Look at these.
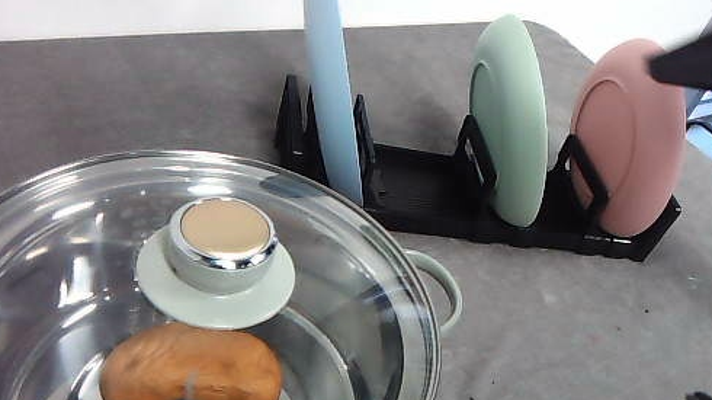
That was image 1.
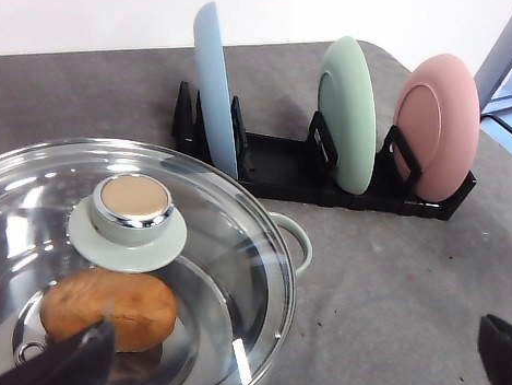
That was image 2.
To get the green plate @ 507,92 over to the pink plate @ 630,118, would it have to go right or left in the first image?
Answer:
right
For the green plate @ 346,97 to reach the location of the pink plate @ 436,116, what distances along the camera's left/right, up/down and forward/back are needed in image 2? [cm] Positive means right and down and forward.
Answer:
[11.9, 1.1, 5.8]
